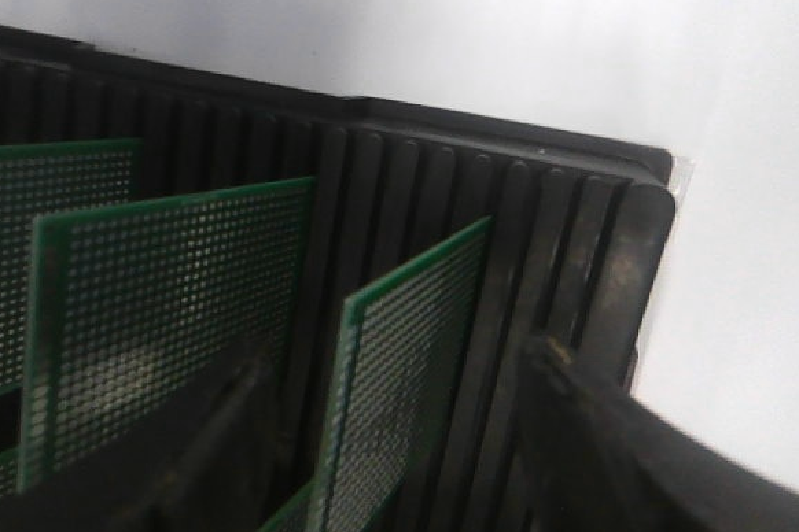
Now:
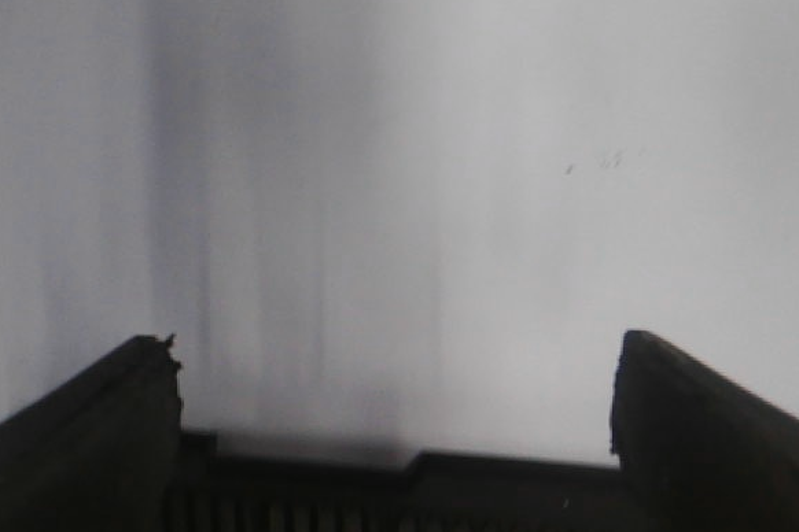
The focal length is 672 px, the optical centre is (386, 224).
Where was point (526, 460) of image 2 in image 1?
[492, 120]
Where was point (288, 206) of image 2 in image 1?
out of view
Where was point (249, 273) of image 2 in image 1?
out of view
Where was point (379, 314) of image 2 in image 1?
out of view
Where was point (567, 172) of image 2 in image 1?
out of view
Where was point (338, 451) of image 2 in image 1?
[257, 82]
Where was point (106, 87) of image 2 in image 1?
out of view
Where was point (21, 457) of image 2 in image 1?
on the gripper
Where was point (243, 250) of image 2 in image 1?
out of view
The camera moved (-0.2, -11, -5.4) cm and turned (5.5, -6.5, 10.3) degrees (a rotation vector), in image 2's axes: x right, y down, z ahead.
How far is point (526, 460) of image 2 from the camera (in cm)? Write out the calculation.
Match in image 1: (492, 120)
Lens distortion: small
Corrected for the turn = (492, 120) rotated by (-5.5, 6.5, -10.3) degrees = (555, 159)
Shift in y = 159 - 460 = -301 px
Pixels from centre = 159 - 224 = -65 px
Depth = (focal length · move down - pixels from centre · move ahead) / shift = (672 · (-11) - (-65) · (-5.4)) / (-301) = (-7392 - 351) / (-301) = -7743 / (-301) = 25.7 cm
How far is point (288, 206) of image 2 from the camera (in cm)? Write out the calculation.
Match in image 1: out of view, so can't triangulate
Depth ≈ 27.0 cm
